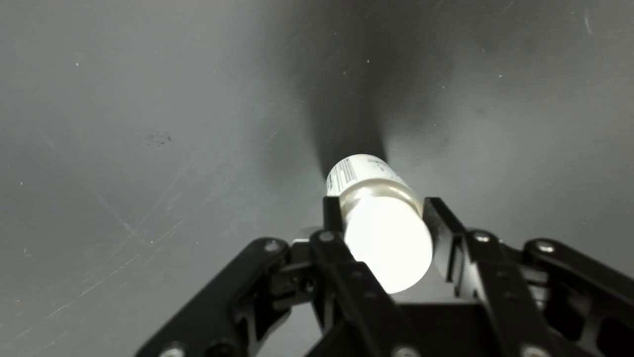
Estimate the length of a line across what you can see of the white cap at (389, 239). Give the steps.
True size ≈ 4.1 cm
Endpoints: (356, 205), (423, 275)
Size in the image = √((423 − 356)² + (275 − 205)²) = 97 px
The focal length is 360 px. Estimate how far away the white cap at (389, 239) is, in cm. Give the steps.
Distance = focal length × true size / size in the image = 360 × 4.1 / 97 = 15.2 cm
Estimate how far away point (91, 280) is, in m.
0.31
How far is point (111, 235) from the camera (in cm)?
30.1
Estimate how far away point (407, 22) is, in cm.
24.9
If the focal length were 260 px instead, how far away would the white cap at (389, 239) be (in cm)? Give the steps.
Distance = focal length × true size / size in the image = 260 × 4.1 / 97 = 11.0 cm
